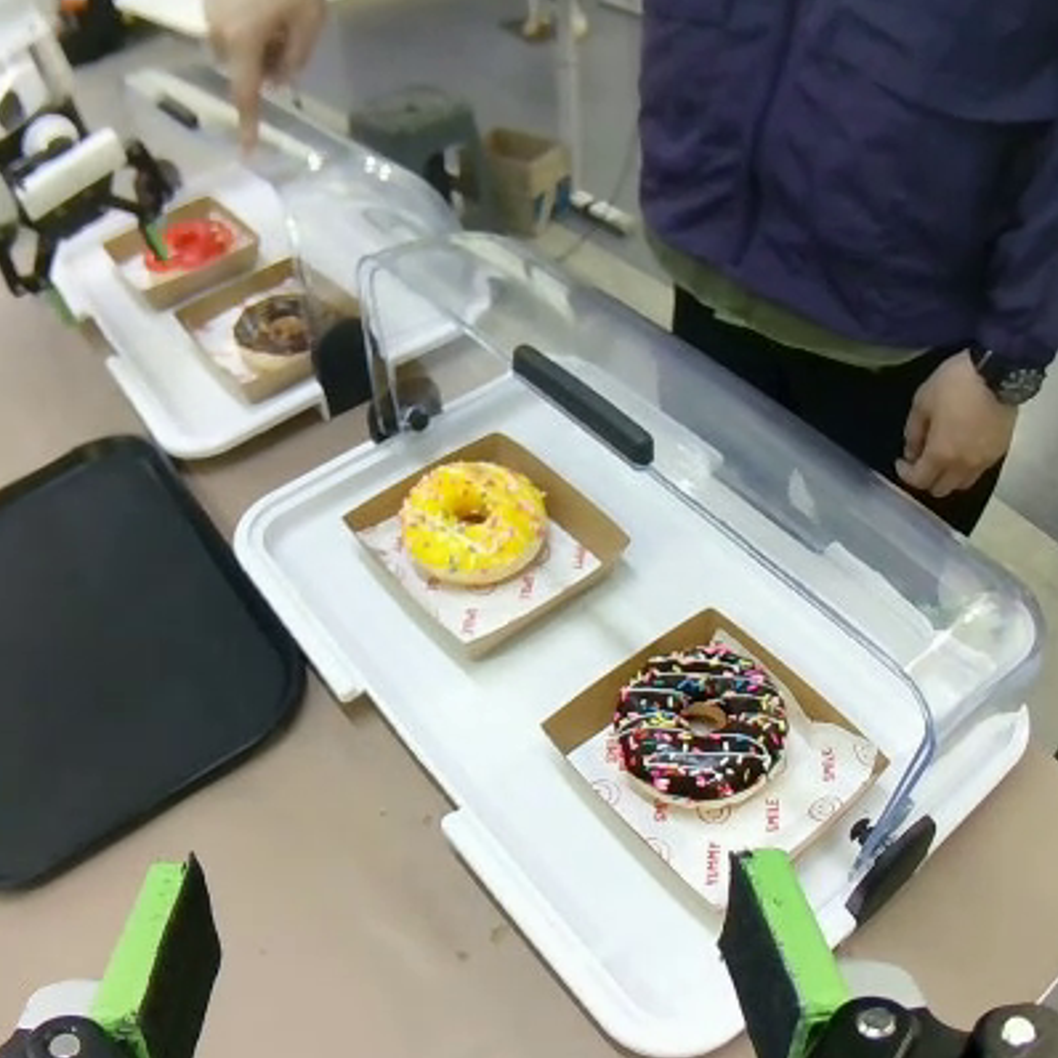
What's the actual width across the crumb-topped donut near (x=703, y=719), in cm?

around 9.1 centimeters

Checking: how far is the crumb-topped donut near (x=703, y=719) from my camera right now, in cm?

around 49.5 centimeters

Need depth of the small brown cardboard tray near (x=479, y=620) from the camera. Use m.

around 0.586 meters

